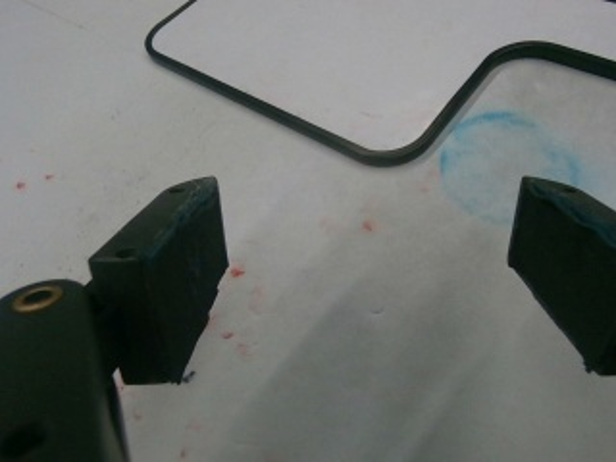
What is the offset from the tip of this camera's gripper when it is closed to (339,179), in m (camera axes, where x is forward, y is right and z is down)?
(0.044, -0.003, -0.014)

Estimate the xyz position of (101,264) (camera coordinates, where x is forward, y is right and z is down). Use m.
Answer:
(0.075, -0.035, 0.006)

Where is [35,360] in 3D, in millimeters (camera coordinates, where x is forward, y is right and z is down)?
(61, -37, 18)

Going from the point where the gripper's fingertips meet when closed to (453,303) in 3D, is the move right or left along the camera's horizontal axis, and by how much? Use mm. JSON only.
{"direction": "right", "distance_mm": 28}

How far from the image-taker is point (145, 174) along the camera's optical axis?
173 mm

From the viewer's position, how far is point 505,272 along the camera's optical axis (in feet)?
0.393

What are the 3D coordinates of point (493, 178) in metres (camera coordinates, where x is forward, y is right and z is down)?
(0.137, 0.063, -0.018)

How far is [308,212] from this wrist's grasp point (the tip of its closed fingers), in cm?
4.2

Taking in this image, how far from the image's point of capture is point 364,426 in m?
0.108

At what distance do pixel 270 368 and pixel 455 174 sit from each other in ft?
0.289

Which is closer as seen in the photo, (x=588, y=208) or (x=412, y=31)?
(x=588, y=208)

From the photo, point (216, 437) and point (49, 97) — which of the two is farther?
point (49, 97)

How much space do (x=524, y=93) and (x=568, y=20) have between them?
1.70 inches

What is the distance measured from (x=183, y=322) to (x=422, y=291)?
6.9 cm

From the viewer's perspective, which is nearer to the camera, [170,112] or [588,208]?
[588,208]

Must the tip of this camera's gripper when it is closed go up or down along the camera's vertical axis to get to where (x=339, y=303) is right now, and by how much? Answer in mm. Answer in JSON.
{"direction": "down", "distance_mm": 27}

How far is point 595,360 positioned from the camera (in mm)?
74

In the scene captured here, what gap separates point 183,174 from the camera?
169 millimetres

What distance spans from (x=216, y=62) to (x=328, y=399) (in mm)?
156

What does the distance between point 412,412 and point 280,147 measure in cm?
10.6

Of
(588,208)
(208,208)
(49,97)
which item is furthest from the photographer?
(49,97)

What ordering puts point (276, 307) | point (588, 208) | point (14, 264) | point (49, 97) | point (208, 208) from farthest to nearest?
point (49, 97), point (14, 264), point (276, 307), point (208, 208), point (588, 208)

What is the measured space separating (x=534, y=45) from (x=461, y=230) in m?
0.089

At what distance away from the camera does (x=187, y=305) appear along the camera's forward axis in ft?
0.293

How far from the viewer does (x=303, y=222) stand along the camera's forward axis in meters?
0.145

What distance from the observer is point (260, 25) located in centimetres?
20.4

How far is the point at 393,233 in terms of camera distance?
0.135m
